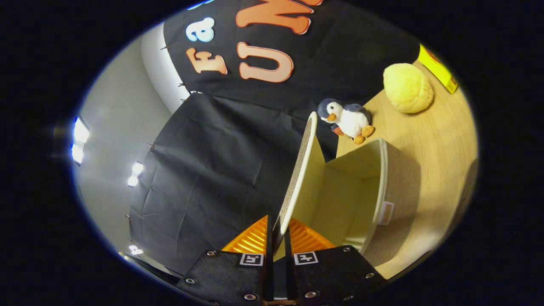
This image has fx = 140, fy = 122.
Estimate depth: the storage box at <384, 191>. (Unit: millimeters) Leave out the unit.
Answer: 131
Could you estimate how far the black cloth wall at <221, 170> is from the camera, in millimeters? Leave out the unit.
Answer: 831
Range to point <263, 242>, in millimeters? Leave out the unit.
Answer: 88
Compute the norm of the vector from the little plush penguin at <346, 120> to the storage box at <384, 191>. (Unit: millimeters) Leave out the unit.
Answer: 384
Report the depth value at the little plush penguin at <346, 120>. (Unit: millimeters) Leave out the unit.
Answer: 436
how far between the black cloth wall at <221, 170> and point <220, 202>
(Unit: millimeters) Leave out the unit.
Answer: 229
